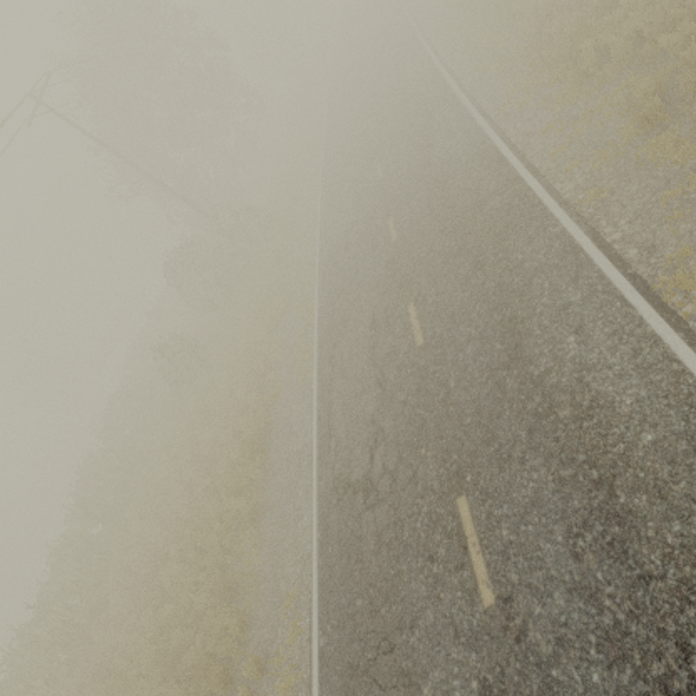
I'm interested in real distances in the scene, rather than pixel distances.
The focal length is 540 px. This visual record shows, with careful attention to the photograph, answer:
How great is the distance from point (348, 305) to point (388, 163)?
6.95 metres

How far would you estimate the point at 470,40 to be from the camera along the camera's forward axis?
21.2 metres

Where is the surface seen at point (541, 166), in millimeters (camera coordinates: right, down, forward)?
(4290, -3968, 12146)

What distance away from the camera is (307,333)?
692 inches

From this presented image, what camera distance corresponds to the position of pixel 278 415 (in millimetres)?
15773

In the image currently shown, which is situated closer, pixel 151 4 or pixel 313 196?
pixel 313 196

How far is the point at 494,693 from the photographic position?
5879 mm

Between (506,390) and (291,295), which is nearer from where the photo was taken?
(506,390)

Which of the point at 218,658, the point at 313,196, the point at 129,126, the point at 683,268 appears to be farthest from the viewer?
the point at 129,126

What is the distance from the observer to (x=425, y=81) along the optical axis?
72.7 ft

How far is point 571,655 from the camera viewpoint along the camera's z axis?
5.50 meters

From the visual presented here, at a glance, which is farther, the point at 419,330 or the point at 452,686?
the point at 419,330

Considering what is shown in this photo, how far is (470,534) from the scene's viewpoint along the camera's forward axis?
24.5 feet

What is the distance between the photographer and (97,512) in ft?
70.7

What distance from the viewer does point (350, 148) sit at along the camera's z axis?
83.4ft

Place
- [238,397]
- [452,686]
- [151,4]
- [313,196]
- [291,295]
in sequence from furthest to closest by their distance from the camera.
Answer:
[151,4] → [313,196] → [291,295] → [238,397] → [452,686]

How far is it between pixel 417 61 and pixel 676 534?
24345mm

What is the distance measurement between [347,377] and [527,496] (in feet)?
22.1

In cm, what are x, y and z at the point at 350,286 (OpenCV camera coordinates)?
(8, -176, 1627)

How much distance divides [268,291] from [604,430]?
17.7m
